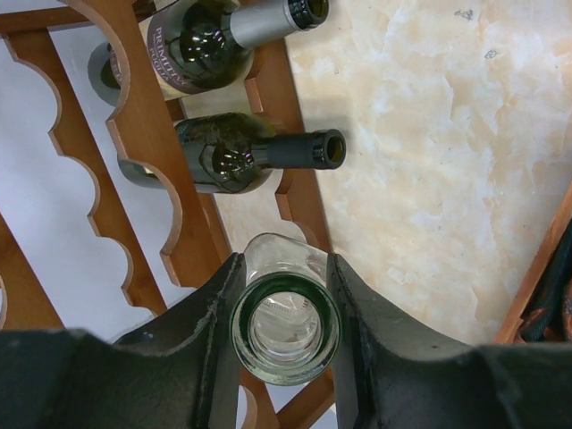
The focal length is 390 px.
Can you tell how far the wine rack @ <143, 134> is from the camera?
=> 24.6 centimeters
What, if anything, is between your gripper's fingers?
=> A clear glass bottle
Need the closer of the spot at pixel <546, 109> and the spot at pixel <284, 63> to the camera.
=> the spot at pixel <546, 109>
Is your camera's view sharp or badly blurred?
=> Mostly sharp
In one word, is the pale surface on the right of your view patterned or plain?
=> Patterned
